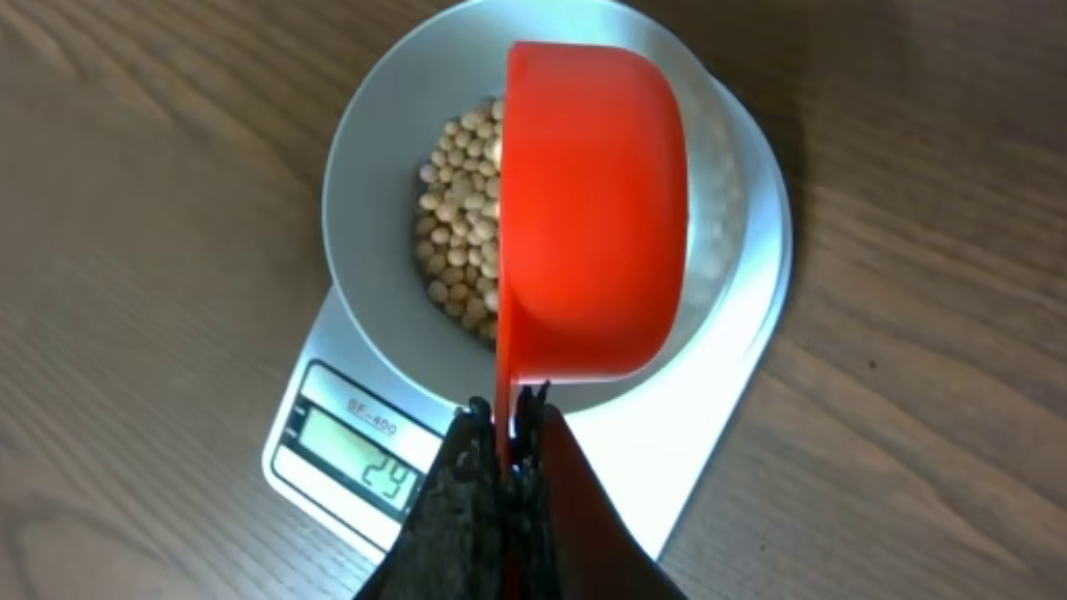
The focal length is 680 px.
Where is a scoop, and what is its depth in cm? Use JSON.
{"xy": [592, 187], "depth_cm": 9.0}
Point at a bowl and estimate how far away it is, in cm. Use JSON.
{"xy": [441, 69], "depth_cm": 21.2}
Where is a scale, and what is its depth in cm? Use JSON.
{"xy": [362, 422], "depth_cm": 26.2}
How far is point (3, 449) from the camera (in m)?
0.341
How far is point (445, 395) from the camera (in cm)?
18.6
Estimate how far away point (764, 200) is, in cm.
20.8
